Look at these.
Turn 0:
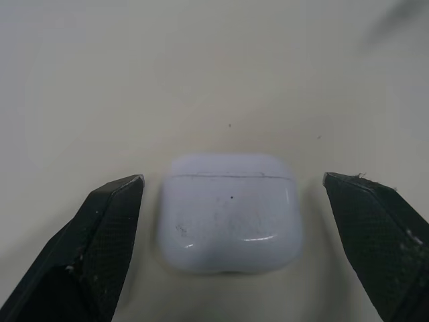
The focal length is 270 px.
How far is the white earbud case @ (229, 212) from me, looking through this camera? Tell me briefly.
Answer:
Maybe 8.4 cm.
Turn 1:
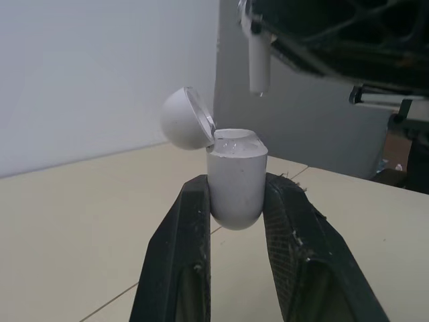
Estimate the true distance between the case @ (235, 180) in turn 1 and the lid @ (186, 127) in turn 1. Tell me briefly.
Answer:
Looks like 2.2 cm.
